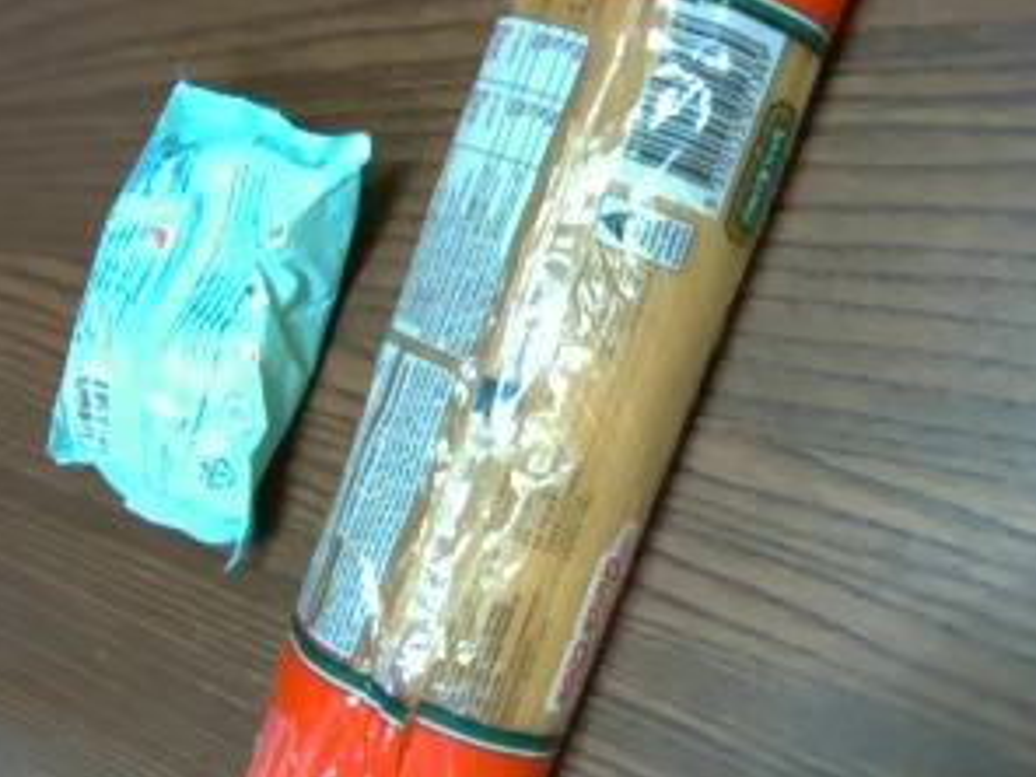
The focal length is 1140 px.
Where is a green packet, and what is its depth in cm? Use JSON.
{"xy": [218, 260], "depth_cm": 31.8}
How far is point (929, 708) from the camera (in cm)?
26.0
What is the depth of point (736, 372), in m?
0.284
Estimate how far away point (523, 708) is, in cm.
27.4
